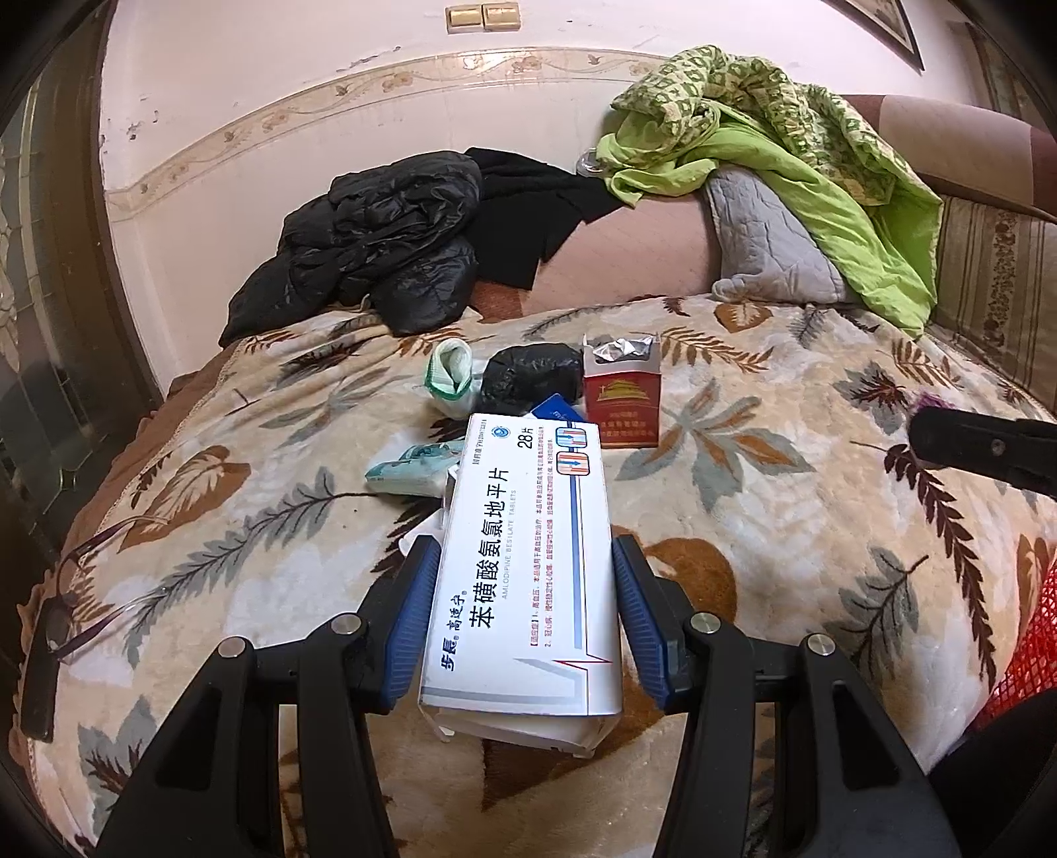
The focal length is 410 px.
Please provide the camera-relative position of the green-white wad as an (x, y, z) triple in cm, using the convention x right, y down, z forward.
=> (-5.8, -5.0, 30.2)
Write the position of the pale green packet relative to the camera as x, y, z, in cm, using the axes x right, y down, z forward.
=> (-7.3, 1.6, 24.9)
The camera defines the axes x right, y down, z forward. What's the position of the red cigarette pack relative to it in cm?
=> (6.8, -2.6, 28.4)
